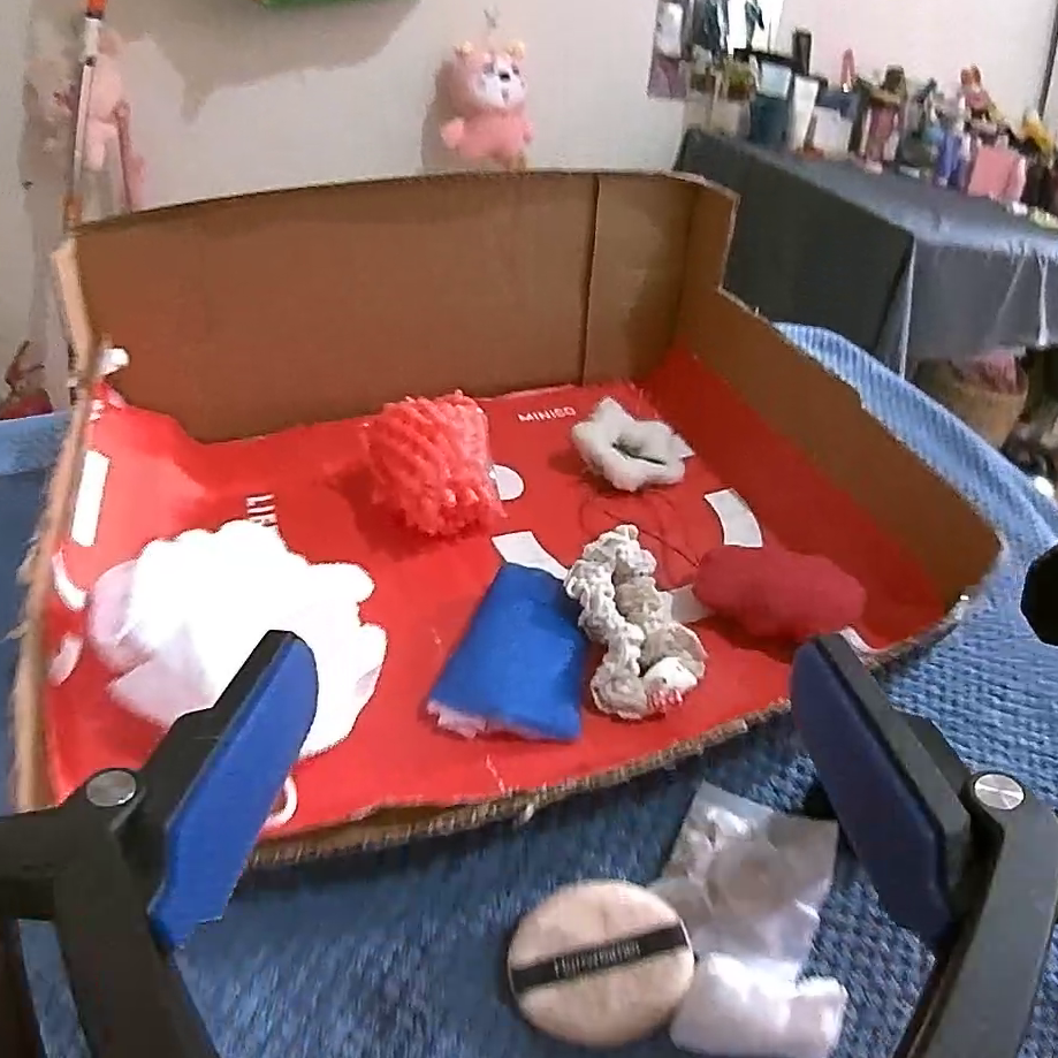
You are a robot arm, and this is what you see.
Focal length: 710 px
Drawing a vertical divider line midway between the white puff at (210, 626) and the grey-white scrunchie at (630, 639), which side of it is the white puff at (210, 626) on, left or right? left
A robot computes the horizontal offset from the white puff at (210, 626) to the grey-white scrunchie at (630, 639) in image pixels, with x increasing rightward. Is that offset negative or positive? positive
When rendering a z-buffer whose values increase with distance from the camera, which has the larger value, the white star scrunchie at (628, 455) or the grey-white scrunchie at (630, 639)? the white star scrunchie
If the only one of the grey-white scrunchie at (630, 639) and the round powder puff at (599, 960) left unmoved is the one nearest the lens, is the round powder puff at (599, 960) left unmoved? yes
